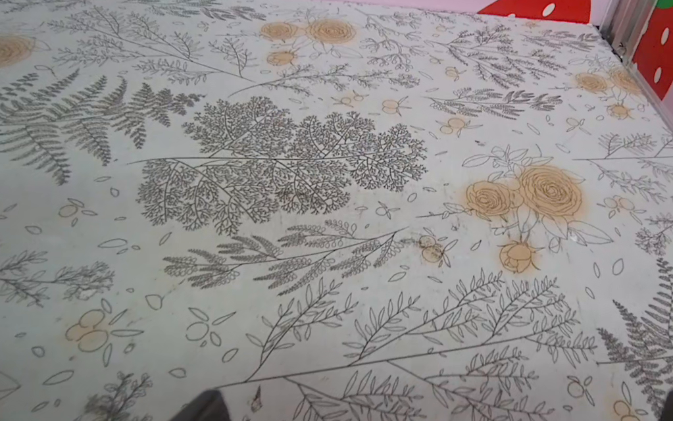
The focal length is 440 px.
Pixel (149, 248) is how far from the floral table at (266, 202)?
As the crow flies, the floral table at (266, 202) to pixel (149, 248) is 5 cm.
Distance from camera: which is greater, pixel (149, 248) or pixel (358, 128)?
Of pixel (149, 248) and pixel (358, 128), the one farther from the camera is pixel (358, 128).
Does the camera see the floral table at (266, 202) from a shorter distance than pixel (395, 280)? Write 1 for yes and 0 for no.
0
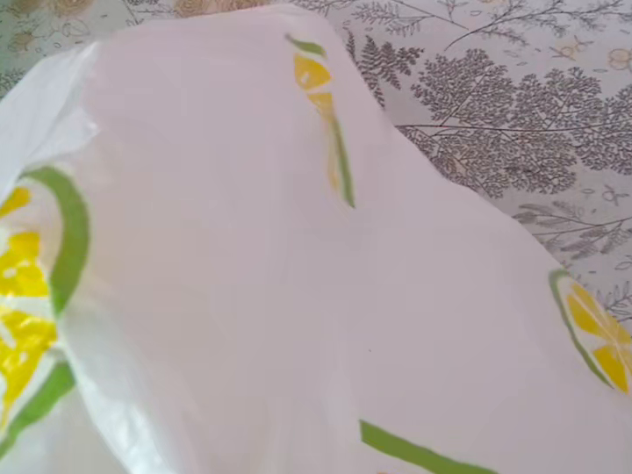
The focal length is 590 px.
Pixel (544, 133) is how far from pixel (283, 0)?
As the crow flies, pixel (283, 0) to pixel (544, 133) is 20 cm.
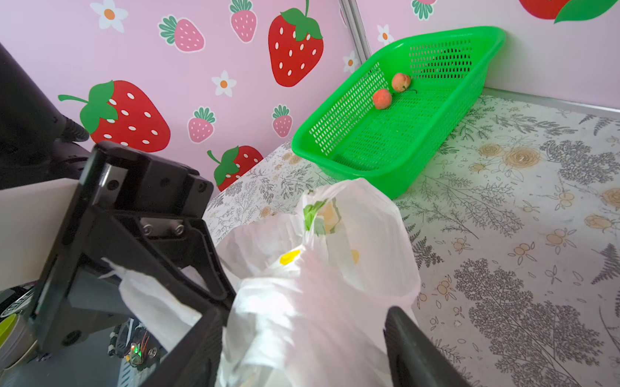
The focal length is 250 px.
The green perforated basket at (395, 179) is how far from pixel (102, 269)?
As the crow flies, pixel (102, 269) to the green perforated basket at (395, 179) is 34 cm.
